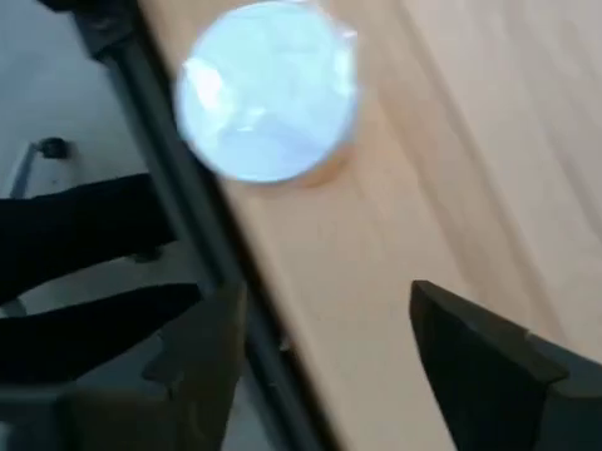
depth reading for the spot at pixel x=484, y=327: 8 cm
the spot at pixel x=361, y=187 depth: 16 cm
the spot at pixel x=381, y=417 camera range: 16 cm
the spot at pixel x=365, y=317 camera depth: 16 cm
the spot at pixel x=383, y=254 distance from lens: 16 cm
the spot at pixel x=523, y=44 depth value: 15 cm
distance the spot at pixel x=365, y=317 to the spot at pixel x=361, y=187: 5 cm
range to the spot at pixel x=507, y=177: 15 cm
